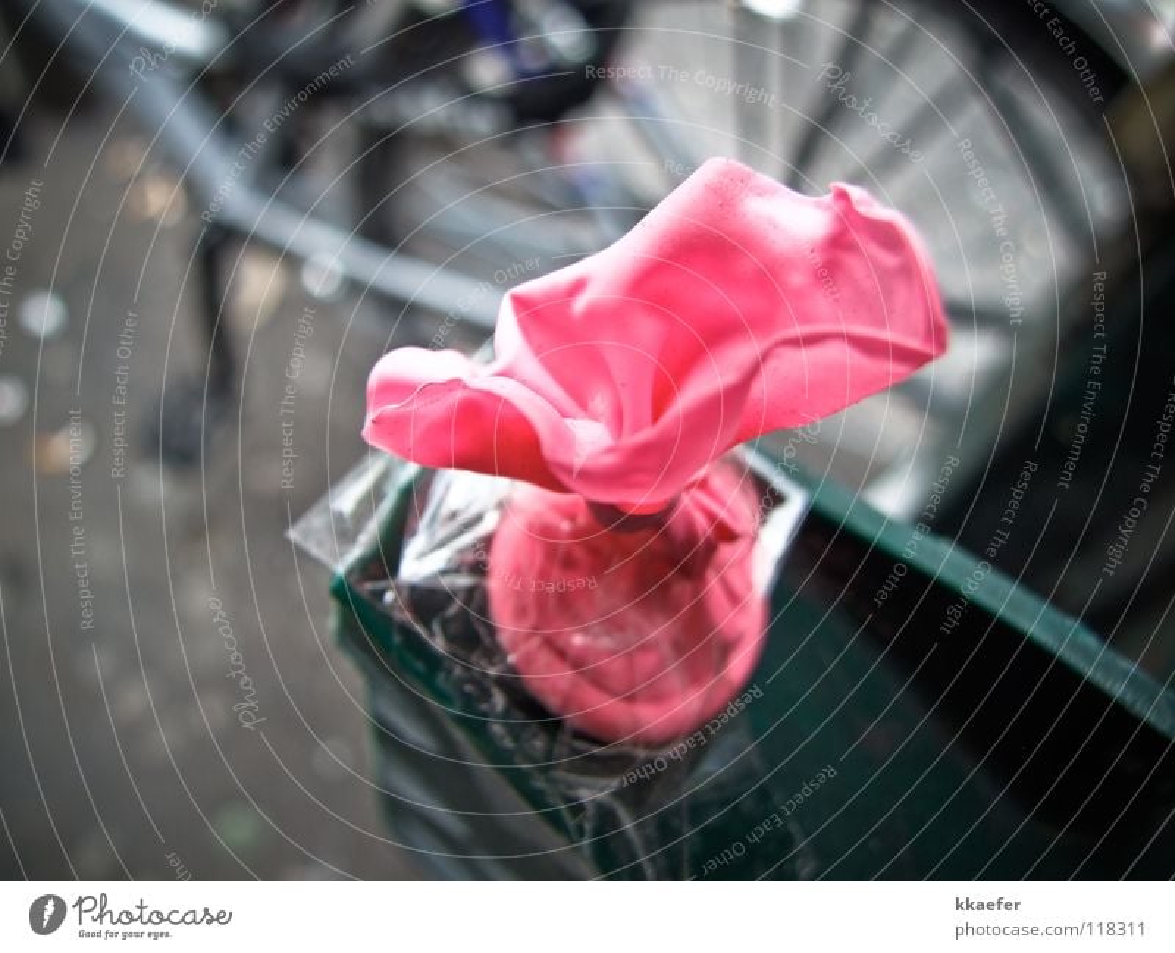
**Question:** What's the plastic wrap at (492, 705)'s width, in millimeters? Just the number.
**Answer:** 90

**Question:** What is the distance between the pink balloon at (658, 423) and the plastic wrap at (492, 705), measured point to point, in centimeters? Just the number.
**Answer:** 6.6

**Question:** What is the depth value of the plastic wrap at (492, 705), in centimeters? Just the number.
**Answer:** 26.5

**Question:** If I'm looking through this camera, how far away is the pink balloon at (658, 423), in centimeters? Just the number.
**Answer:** 22.6

